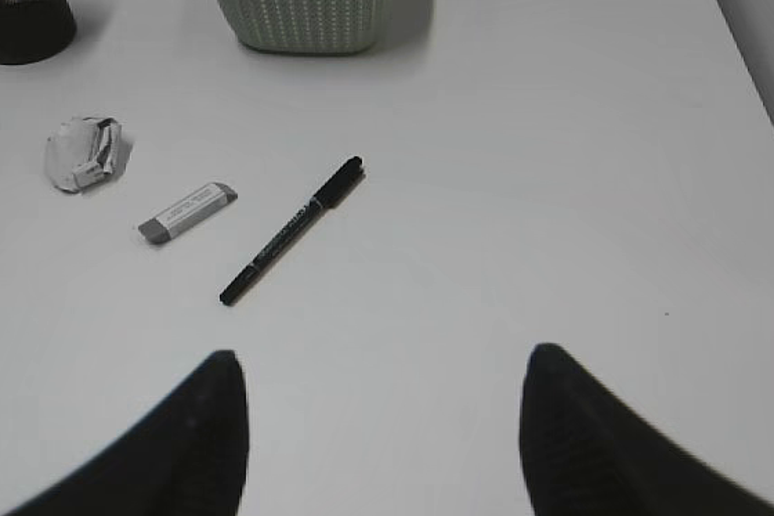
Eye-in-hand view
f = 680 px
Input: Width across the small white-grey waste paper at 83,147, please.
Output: About 46 mm, judging by the image.
